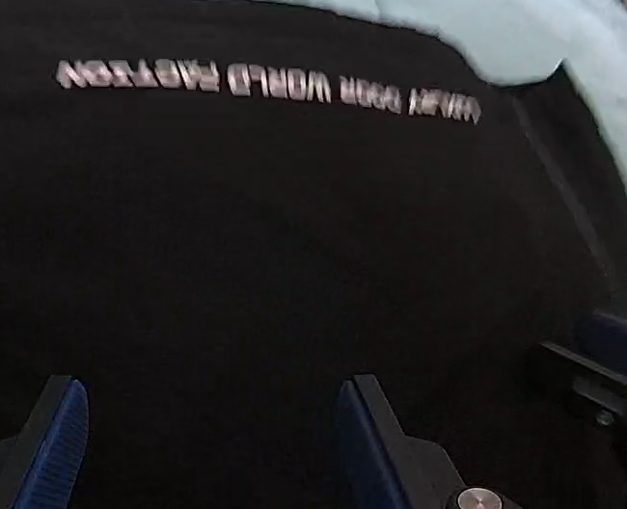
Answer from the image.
What's the range from the camera to the spot at (11, 484), in meters? Tell me briefly.
Answer: That's 0.075 m.
How far does the spot at (114, 344) lie from the point of view of this shot, in meters? Tell me briefly.
Answer: About 0.167 m from the camera.
Is the spot at (303, 412) more remote from the camera than the spot at (609, 24)?
Answer: No.
the depth at the spot at (336, 350), in meters? Tell me briefly.
Answer: Around 0.196 m.
In this picture, how far from the camera is the spot at (35, 368), in meters? Tell me briefly.
Answer: That's 0.154 m.
What's the distance from my viewpoint to the spot at (526, 485), in meters? Tell me briefly.
Answer: It's roughly 0.213 m from the lens.
How far does the spot at (303, 412) sit from the spot at (336, 350), in meters? Tell me briefly.
Answer: Around 0.023 m.
Work out how far the spot at (609, 24) is from the spot at (35, 368). Give it in meters. Tell me briefly.
Answer: That's roughly 0.650 m.
